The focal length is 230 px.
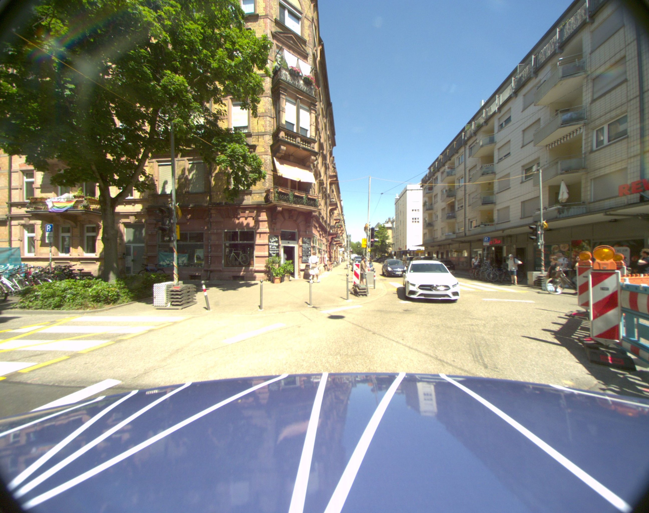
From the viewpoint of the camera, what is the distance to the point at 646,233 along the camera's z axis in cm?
1037

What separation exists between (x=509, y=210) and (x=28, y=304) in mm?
27307

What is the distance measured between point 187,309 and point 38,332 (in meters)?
3.23

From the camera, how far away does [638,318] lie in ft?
9.96

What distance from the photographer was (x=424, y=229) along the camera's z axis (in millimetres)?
38026

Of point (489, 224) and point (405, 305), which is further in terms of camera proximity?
point (489, 224)

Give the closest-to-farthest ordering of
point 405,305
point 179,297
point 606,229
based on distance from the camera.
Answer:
point 179,297 < point 405,305 < point 606,229

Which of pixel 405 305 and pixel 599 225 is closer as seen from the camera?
pixel 405 305

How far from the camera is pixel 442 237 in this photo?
2954cm

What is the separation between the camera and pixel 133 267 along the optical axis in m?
13.8

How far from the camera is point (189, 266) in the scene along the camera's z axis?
44.2 ft

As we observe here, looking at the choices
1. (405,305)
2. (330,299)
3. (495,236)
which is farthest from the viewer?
(495,236)

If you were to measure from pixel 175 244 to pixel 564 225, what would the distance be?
74.1 feet

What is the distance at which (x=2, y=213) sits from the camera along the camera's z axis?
14575 millimetres

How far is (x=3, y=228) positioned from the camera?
582 inches

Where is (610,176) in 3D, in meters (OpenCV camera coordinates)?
(14.61, -4.21, 11.71)

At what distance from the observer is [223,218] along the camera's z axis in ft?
42.9

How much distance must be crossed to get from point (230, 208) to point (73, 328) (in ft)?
28.2

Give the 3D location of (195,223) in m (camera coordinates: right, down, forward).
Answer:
(-8.08, -2.21, 14.14)

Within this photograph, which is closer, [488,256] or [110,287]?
[110,287]

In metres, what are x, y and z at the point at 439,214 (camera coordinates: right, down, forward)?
(16.63, -6.45, 33.39)

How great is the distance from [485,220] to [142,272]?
29.1 metres

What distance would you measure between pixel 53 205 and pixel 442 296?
2086 centimetres
